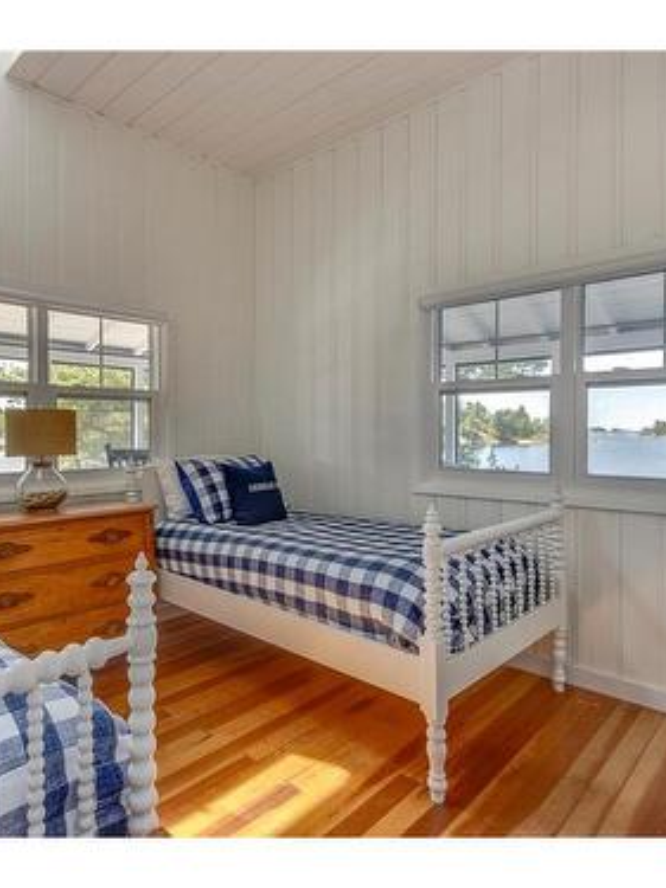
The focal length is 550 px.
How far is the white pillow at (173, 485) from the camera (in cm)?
320.7
